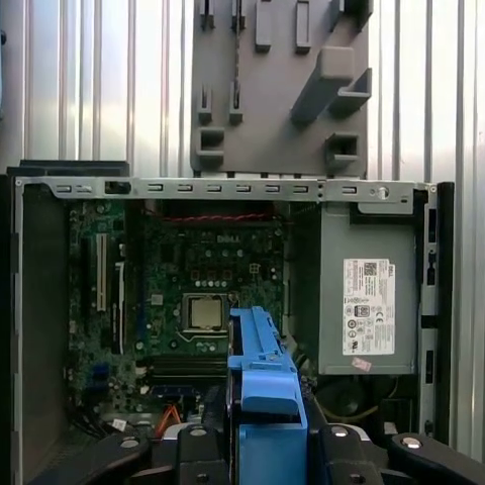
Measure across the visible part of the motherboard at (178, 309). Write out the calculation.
Physical size ~ 24.2 cm
Endpoints: (70, 307), (283, 311)
Apparent size = sqrt((283 - 70)**2 + (311 - 307)**2) = 213 px
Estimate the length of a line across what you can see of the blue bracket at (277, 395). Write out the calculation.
Physical size ~ 1.9 cm
Endpoints: (240, 399), (300, 394)
Apparent size = sqrt((300 - 240)**2 + (399 - 394)**2) = 60 px
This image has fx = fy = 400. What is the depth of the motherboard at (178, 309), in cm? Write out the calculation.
Distance from the camera = focal length * physical size / apparent size = 400 * 24.2 / 213 = 45.4 cm
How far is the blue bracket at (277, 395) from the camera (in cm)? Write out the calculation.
Distance from the camera = focal length * physical size / apparent size = 400 * 1.9 / 60 = 12.7 cm
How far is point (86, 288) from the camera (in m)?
0.447
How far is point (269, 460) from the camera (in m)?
0.120
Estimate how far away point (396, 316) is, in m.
0.322
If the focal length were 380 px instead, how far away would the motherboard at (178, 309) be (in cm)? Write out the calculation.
Distance from the camera = focal length * physical size / apparent size = 380 * 24.2 / 213 = 43.2 cm
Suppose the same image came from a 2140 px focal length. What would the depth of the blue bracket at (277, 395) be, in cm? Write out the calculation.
Distance from the camera = focal length * physical size / apparent size = 2140 * 1.9 / 60 = 67.8 cm
